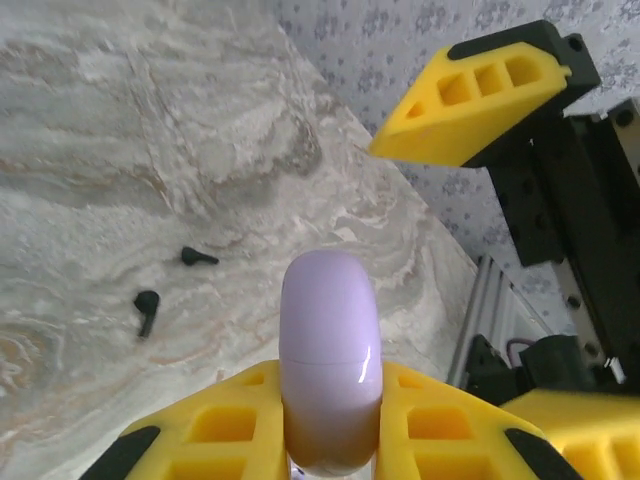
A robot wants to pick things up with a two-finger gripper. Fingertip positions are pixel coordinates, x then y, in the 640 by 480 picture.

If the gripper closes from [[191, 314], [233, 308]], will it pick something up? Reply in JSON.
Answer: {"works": false, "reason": "misses"}

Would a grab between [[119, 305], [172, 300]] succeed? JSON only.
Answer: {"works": true}

